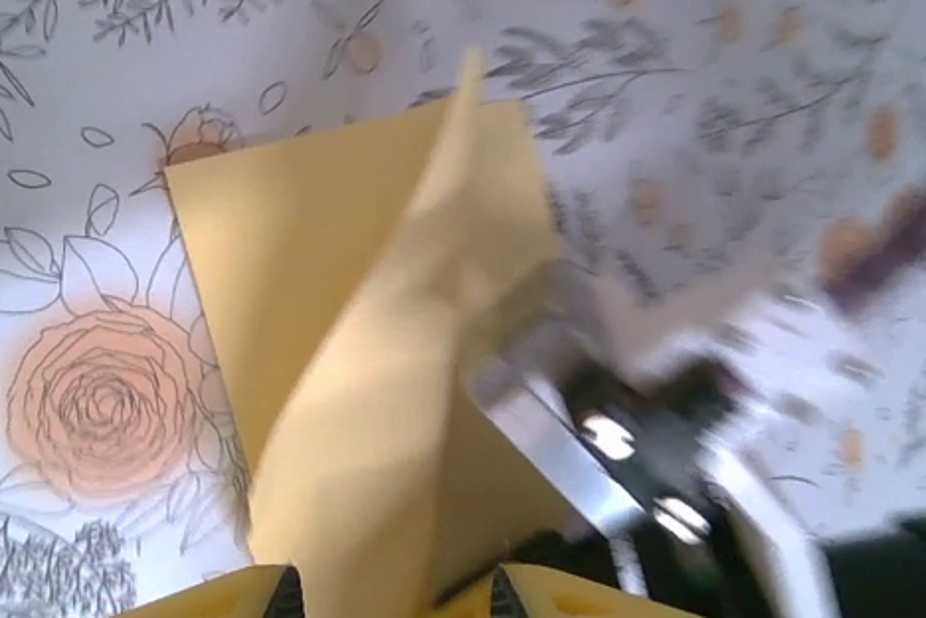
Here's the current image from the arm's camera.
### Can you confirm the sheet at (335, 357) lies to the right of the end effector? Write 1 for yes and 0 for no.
0

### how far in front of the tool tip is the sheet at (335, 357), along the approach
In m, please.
About 0.070 m.

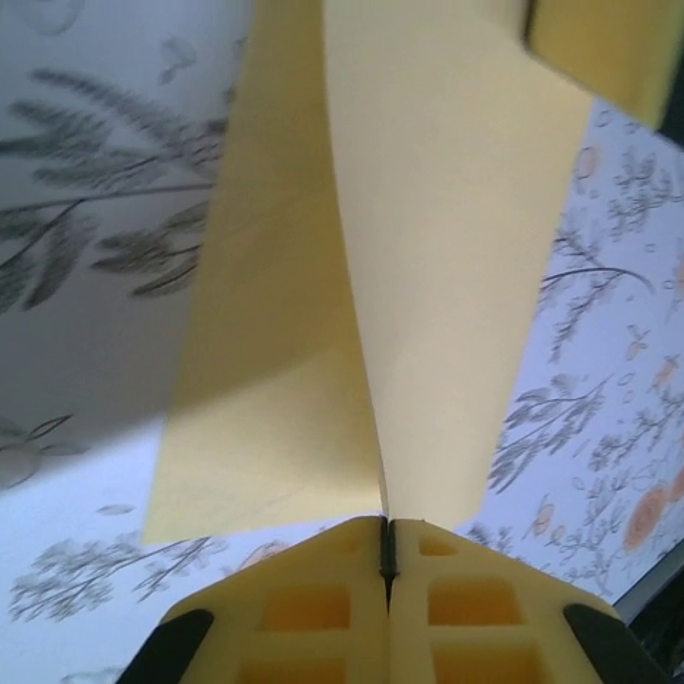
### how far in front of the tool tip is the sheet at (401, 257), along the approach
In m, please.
About 0.058 m.

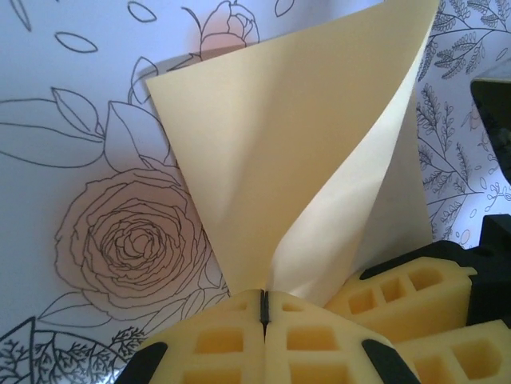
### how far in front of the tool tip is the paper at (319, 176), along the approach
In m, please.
About 0.019 m.

